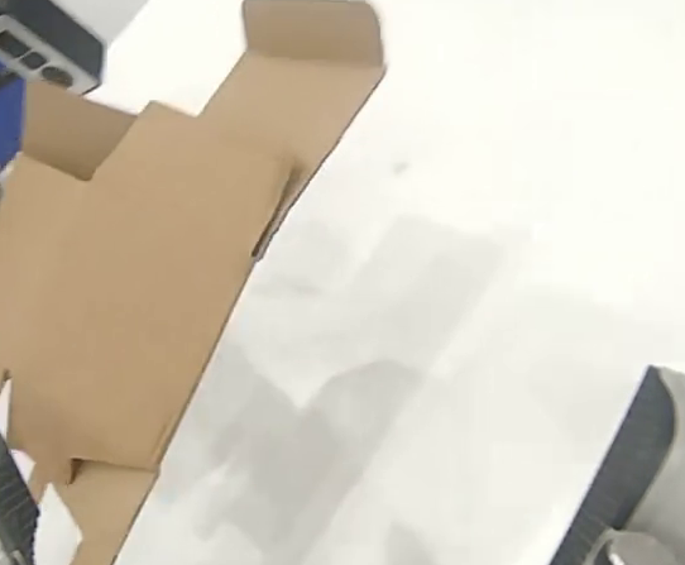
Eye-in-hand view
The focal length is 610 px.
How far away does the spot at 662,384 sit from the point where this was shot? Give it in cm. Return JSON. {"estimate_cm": 10}
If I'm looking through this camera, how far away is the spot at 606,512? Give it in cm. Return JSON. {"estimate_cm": 9}
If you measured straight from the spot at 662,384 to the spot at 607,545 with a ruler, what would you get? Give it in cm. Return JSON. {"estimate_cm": 3}
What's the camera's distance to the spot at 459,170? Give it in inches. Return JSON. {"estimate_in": 15}
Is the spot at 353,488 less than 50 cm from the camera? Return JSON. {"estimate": true}
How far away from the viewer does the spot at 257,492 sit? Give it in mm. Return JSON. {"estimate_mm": 326}
